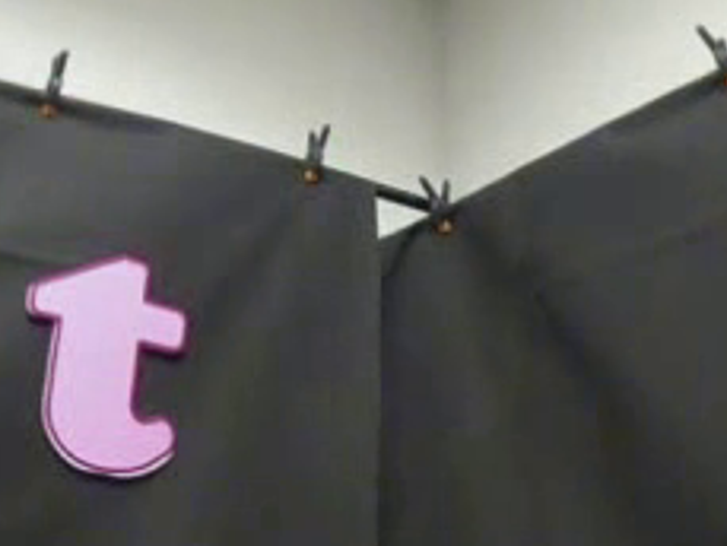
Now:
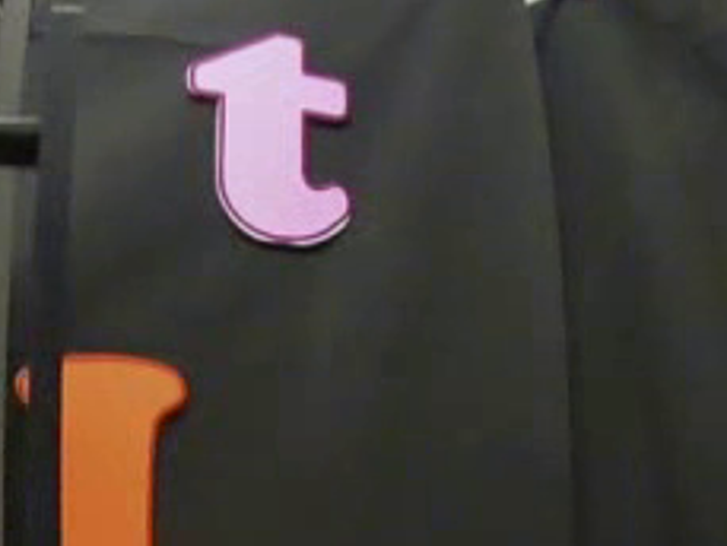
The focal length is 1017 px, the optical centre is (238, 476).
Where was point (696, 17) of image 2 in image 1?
[543, 262]
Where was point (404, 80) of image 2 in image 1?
[245, 314]
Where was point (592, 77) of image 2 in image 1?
[432, 320]
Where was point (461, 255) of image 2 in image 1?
[281, 496]
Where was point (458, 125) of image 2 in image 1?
[293, 362]
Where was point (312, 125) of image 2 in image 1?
[146, 355]
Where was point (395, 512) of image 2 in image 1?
out of view
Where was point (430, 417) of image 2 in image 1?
out of view
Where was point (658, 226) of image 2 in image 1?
[478, 471]
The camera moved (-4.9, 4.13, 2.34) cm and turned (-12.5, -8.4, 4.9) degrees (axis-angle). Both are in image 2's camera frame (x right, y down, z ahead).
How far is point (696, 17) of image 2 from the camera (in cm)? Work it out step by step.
In image 1: (543, 262)
Lens distortion: too large to triangulate
Estimated depth: about 107.6 cm
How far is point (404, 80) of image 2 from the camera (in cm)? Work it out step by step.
In image 1: (245, 314)
Lens distortion: too large to triangulate
Estimated depth: about 122.0 cm
